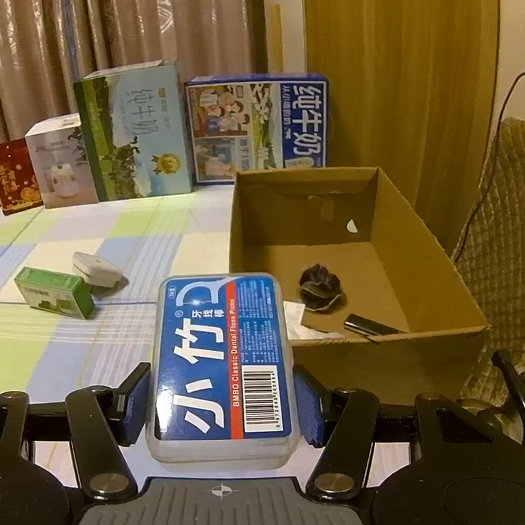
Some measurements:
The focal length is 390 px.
The width of the blue label at (220, 375) is 0.044 meters.
The Euclidean distance from the brown cardboard box at (291, 218) to the blue label at (220, 375) measures 0.466 meters.
